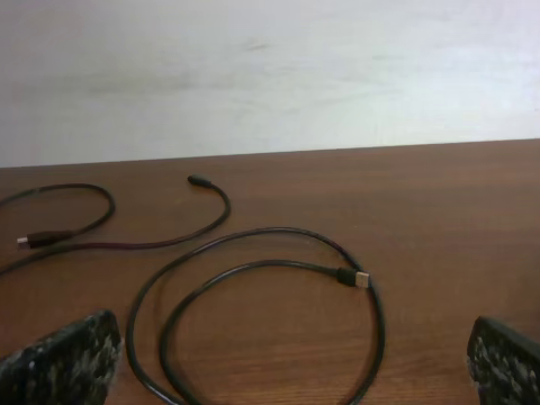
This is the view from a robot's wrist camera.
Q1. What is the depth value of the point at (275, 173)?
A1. 0.560 m

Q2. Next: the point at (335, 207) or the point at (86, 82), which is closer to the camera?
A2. the point at (335, 207)

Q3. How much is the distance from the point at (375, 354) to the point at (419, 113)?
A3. 0.436 m

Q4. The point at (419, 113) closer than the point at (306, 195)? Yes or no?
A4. no

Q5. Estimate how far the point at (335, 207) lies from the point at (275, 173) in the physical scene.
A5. 0.134 m

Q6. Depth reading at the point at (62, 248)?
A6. 0.439 m

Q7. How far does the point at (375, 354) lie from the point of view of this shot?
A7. 0.274 m

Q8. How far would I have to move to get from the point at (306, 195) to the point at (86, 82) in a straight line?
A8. 0.388 m

